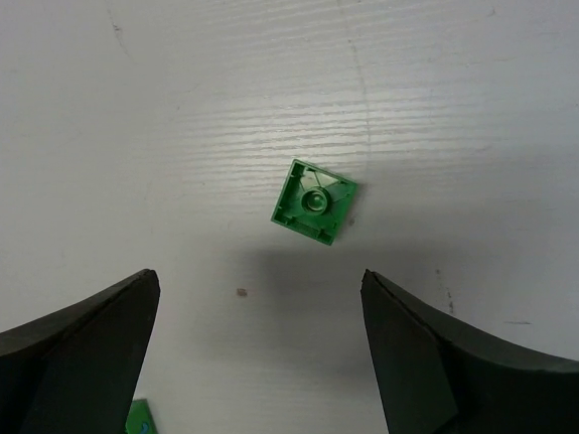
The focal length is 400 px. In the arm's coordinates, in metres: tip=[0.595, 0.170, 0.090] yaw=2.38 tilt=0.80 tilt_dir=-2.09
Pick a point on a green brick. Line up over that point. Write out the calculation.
Green brick: at (314, 200)
Spot straight below the gripper: (295, 254)
Offset right in the image ≈ 0.013 m
Offset up in the image ≈ 0.029 m
Image right, in the arm's axes = (cos(yaw), sin(yaw)) = (cos(2.38), sin(2.38)) = (-0.724, 0.690)
Image up, in the arm's axes = (-sin(yaw), cos(yaw)) = (-0.690, -0.724)
Move = offset right × image right + offset up × image up = 0.013 × (-0.724, 0.690) + 0.029 × (-0.690, -0.724) = (-0.029, -0.012) m
Target = tip + move = (0.595, 0.170) + (-0.029, -0.012) = (0.566, 0.158) m
Distance to move = √((-0.029)² + (-0.012)²) = 0.031 m
Lined up already (within 0.02 m)? 0.031 ≥ 0.02, so no
